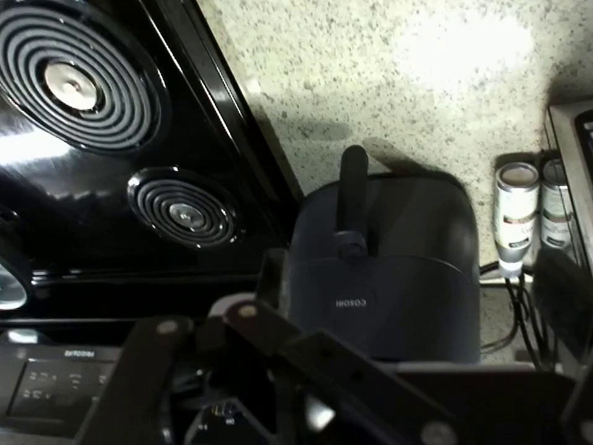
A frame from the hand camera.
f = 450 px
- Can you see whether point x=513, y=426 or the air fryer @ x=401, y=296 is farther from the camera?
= air fryer @ x=401, y=296
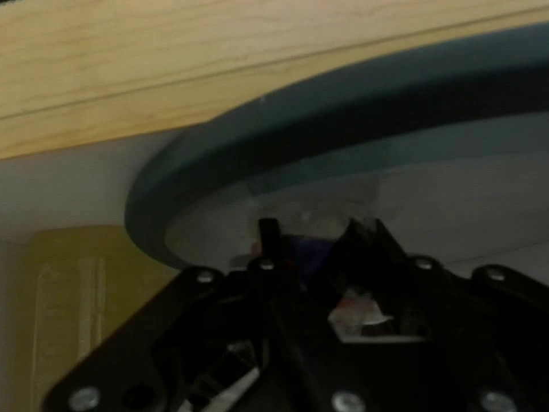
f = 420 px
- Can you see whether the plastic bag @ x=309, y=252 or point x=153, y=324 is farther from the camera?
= plastic bag @ x=309, y=252
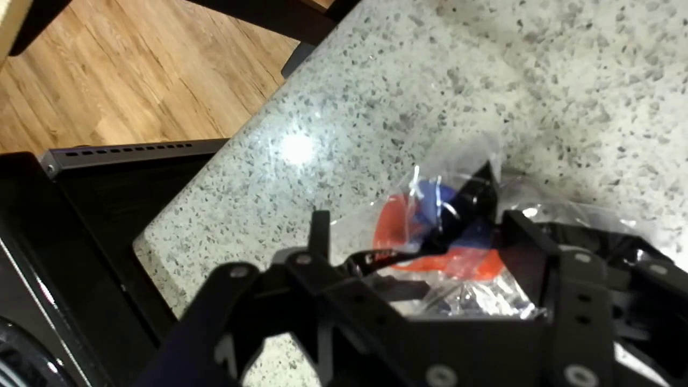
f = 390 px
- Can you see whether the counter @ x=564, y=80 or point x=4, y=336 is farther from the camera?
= point x=4, y=336
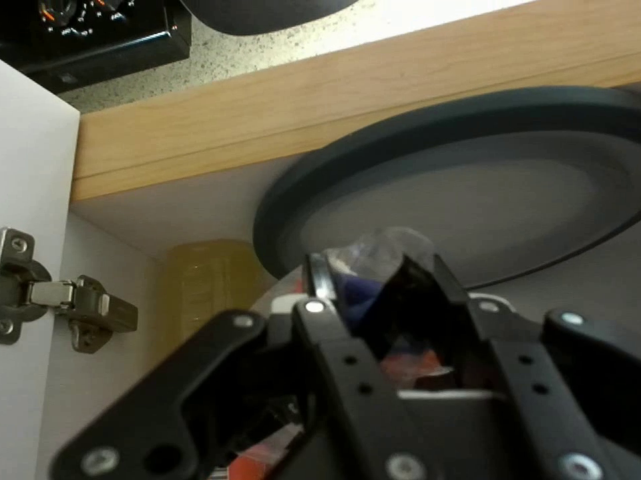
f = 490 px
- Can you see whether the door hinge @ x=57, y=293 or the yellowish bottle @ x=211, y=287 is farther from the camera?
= yellowish bottle
